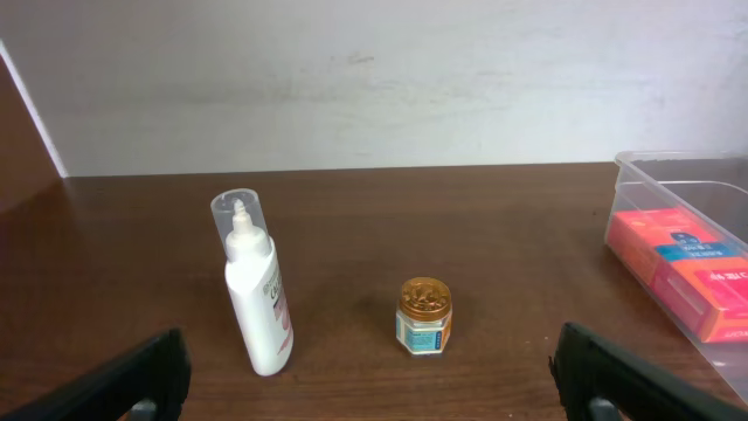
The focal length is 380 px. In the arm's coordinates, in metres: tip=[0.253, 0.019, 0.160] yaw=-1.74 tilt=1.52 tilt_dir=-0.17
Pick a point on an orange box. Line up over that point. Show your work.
Orange box: pixel (692, 269)
Going straight down, the gripper lands: below the image
Offset right in the image ~ 0.249 m
Offset up in the image ~ 0.172 m
Image right, in the arm's axes = (cos(yaw), sin(yaw)) = (cos(-1.74), sin(-1.74)) = (-0.168, -0.986)
Image up, in the arm's axes = (-sin(yaw), cos(yaw)) = (0.986, -0.168)
Move = offset right * image right + offset up * image up = 0.249 * (-0.168, -0.986) + 0.172 * (0.986, -0.168) = (0.128, -0.274) m
New position = tip + move = (0.253, 0.019) + (0.128, -0.274) = (0.381, -0.255) m
Length of the move = sqrt(0.128**2 + (-0.274)**2) = 0.302 m
Lined up before the move (within 0.02 m)? 0.302 >= 0.02, so no
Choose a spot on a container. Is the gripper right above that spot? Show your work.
Container: pixel (676, 233)
Going straight down, the gripper lands: below the image
Offset right in the image ~ 0.251 m
Offset up in the image ~ 0.201 m
Image right, in the arm's axes = (cos(yaw), sin(yaw)) = (cos(-1.74), sin(-1.74)) = (-0.168, -0.986)
Image up, in the arm's axes = (-sin(yaw), cos(yaw)) = (0.986, -0.168)
Move = offset right * image right + offset up * image up = 0.251 * (-0.168, -0.986) + 0.201 * (0.986, -0.168) = (0.156, -0.281) m
New position = tip + move = (0.253, 0.019) + (0.156, -0.281) = (0.409, -0.262) m
Length of the move = sqrt(0.156**2 + (-0.281)**2) = 0.321 m
Lined up (within 0.02 m)? 0.321 >= 0.02, so no
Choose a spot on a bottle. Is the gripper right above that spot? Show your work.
Bottle: pixel (253, 273)
Going straight down, the gripper lands: below the image
Offset right in the image ~ -0.079 m
Offset up in the image ~ 0.123 m
Image right, in the arm's axes = (cos(yaw), sin(yaw)) = (cos(-1.74), sin(-1.74)) = (-0.168, -0.986)
Image up, in the arm's axes = (-sin(yaw), cos(yaw)) = (0.986, -0.168)
Move = offset right * image right + offset up * image up = -0.079 * (-0.168, -0.986) + 0.123 * (0.986, -0.168) = (0.135, 0.057) m
New position = tip + move = (0.253, 0.019) + (0.135, 0.057) = (0.388, 0.076) m
Length of the move = sqrt(0.135**2 + 0.057**2) = 0.147 m
Lined up (within 0.02 m)? 0.147 >= 0.02, so no
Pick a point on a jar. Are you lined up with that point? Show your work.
Jar: pixel (424, 305)
Going straight down, the gripper lands: below the image
Offset right in the image ~ 0.033 m
Offset up in the image ~ 0.145 m
Image right, in the arm's axes = (cos(yaw), sin(yaw)) = (cos(-1.74), sin(-1.74)) = (-0.168, -0.986)
Image up, in the arm's axes = (-sin(yaw), cos(yaw)) = (0.986, -0.168)
Move = offset right * image right + offset up * image up = 0.033 * (-0.168, -0.986) + 0.145 * (0.986, -0.168) = (0.137, -0.057) m
New position = tip + move = (0.253, 0.019) + (0.137, -0.057) = (0.390, -0.038) m
Length of the move = sqrt(0.137**2 + (-0.057)**2) = 0.148 m
Lined up (within 0.02 m)? 0.148 >= 0.02, so no
